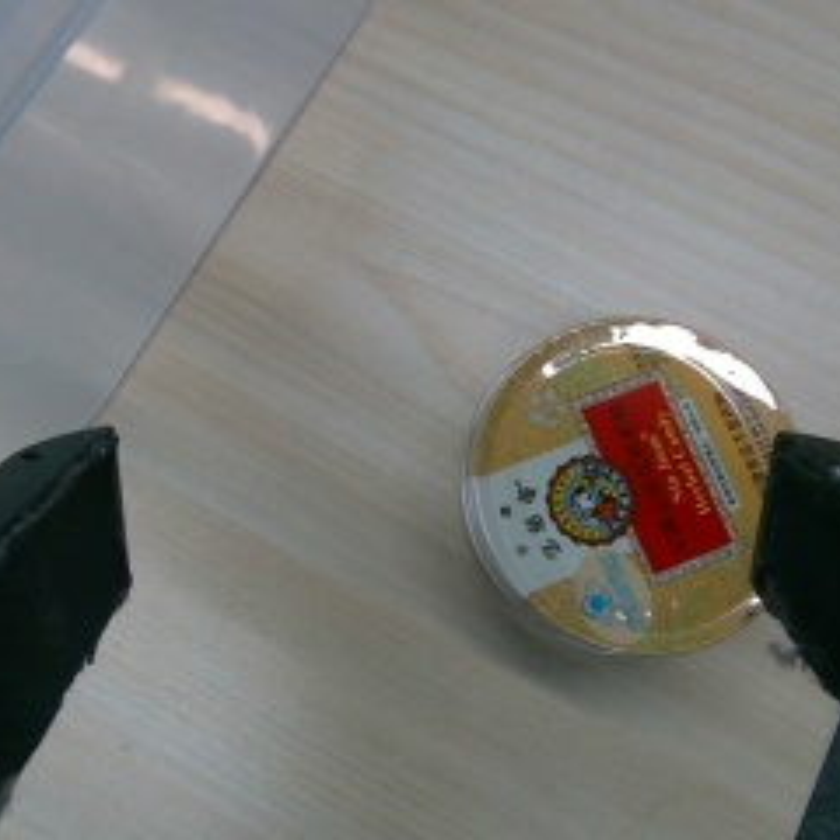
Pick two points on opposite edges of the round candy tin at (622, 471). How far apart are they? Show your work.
True size: about 6.9 cm
Endpoints: (593, 650), (648, 322)
Size in pixels = sqrt((648 - 593)^2 + (650 - 322)^2) = 333 px
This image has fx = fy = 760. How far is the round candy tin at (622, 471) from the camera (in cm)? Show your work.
Depth = focal length * true size / size in pixels = 760 * 6.9 / 333 = 15.7 cm
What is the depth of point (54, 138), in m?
0.196
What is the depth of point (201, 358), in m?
0.185
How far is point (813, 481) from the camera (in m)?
0.083
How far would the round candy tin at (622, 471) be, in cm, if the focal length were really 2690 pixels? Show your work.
Depth = focal length * true size / size in pixels = 2690 * 6.9 / 333 = 55.7 cm
